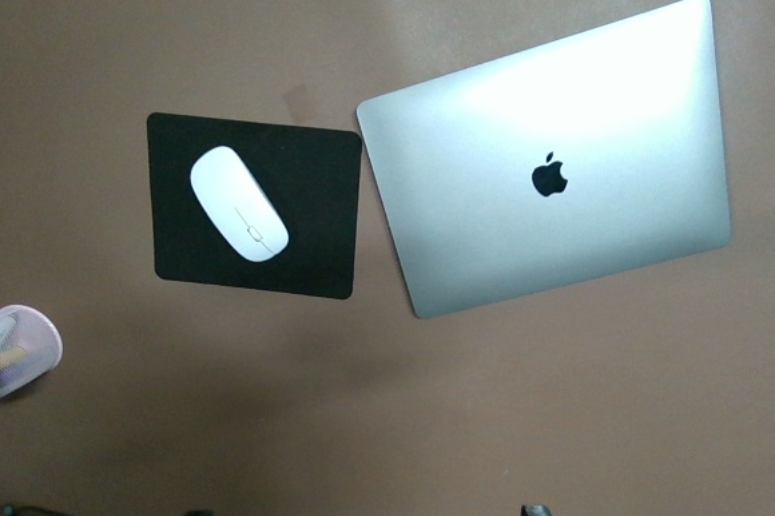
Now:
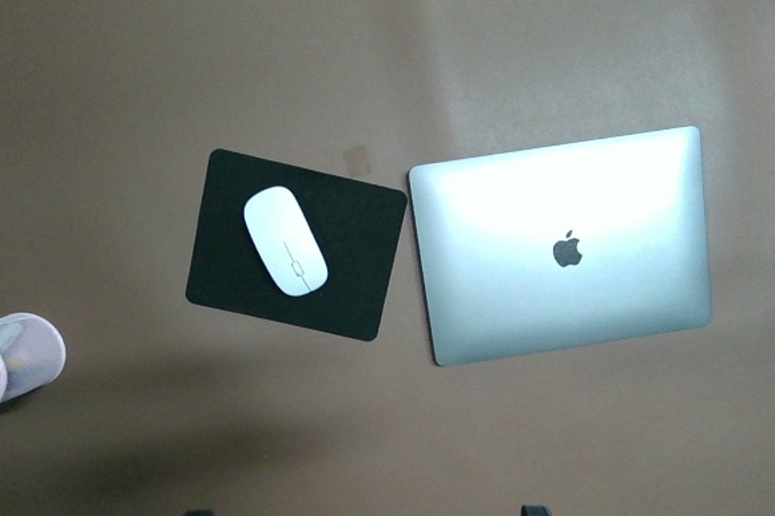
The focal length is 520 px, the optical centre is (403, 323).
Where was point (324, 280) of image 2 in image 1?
[285, 241]
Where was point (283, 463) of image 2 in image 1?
[280, 425]
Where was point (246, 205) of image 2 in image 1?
[191, 172]
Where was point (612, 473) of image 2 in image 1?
[623, 414]
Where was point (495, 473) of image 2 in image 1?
[494, 422]
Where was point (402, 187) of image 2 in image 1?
[354, 127]
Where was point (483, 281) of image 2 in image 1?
[456, 223]
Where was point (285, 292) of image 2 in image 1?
[248, 258]
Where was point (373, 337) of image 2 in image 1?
[348, 295]
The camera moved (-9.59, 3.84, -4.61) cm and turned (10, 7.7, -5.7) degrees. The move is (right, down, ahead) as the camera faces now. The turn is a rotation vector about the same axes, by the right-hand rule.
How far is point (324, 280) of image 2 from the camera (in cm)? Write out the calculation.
In image 1: (285, 241)
Lens distortion: small
Without the rotation = (285, 241) rotated by (-10, -7.7, 5.7) degrees = (216, 316)
Shift in x = 216 - 324 = -108 px
Pixels from centre = 216 - 403 = -187 px
Depth = (focal length · move right - pixels from centre · move ahead) / shift = (520 · (-9.59) - (-187) · (-4.61)) / (-108) = (-4986.8 - 862.07) / (-108) = -5848.87 / (-108) = 54.2 cm
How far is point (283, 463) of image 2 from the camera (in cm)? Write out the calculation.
In image 1: (280, 425)
Lens distortion: small
Without the rotation = (280, 425) rotated by (-10, -7.7, 5.7) degrees = (179, 513)
Shift in x = 179 - 283 = -104 px
Pixels from centre = 179 - 403 = -224 px
Depth = (focal length · move right - pixels from centre · move ahead) / shift = (520 · (-9.59) - (-224) · (-4.61)) / (-104) = (-4986.8 - 1032.64) / (-104) = -6019.44 / (-104) = 57.9 cm
